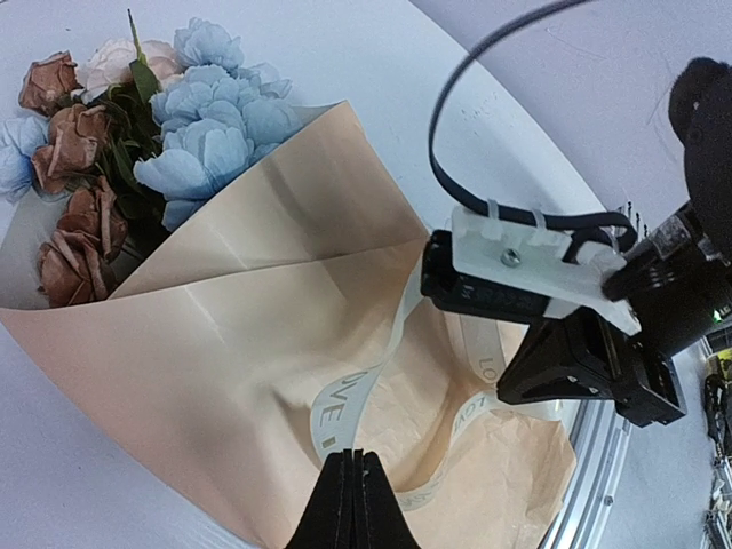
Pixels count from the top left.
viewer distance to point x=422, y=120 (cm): 38.6
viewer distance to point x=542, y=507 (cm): 22.7
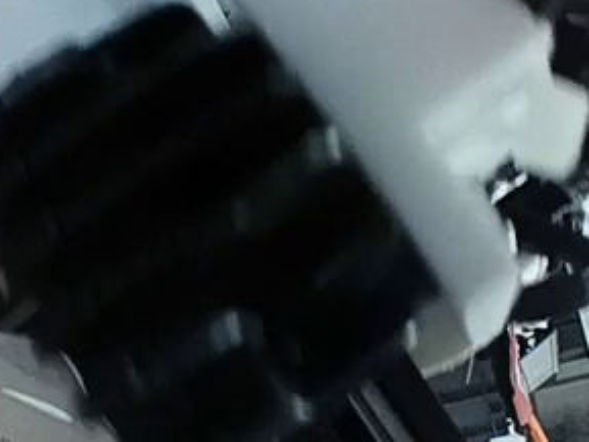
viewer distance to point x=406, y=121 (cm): 4.3
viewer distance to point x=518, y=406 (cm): 125.0
